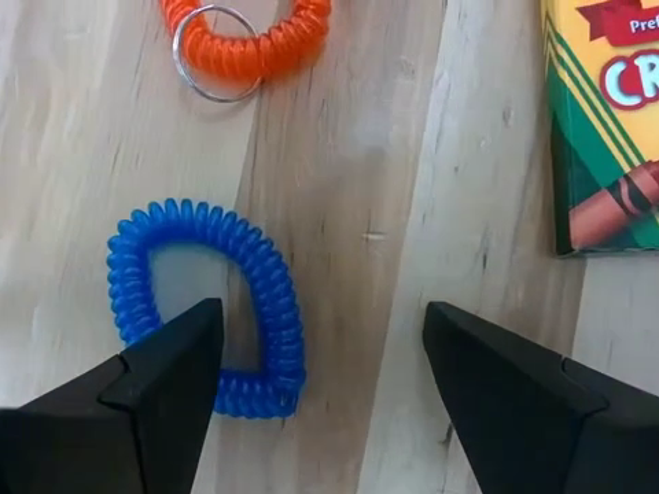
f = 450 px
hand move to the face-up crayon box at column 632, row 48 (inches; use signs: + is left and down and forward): [-2.6, -2.5, 0.5]
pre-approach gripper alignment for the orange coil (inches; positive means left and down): [0.7, -2.5]
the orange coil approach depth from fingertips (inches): 0.9
